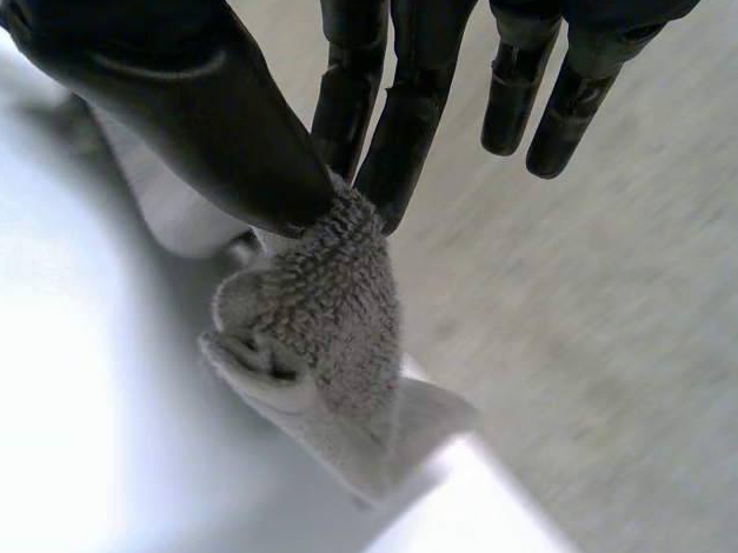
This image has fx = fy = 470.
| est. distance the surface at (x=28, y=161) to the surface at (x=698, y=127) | 67.5cm. |
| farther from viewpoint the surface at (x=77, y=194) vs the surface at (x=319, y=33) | The surface at (x=319, y=33). |
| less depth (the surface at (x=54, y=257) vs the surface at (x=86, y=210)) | The surface at (x=54, y=257). |
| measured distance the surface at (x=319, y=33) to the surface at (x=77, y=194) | 52.1cm. |
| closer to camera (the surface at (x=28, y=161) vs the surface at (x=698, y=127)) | The surface at (x=28, y=161). |
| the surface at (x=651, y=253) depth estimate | 51.5cm. |
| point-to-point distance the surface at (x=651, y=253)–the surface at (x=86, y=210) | 57.9cm. |
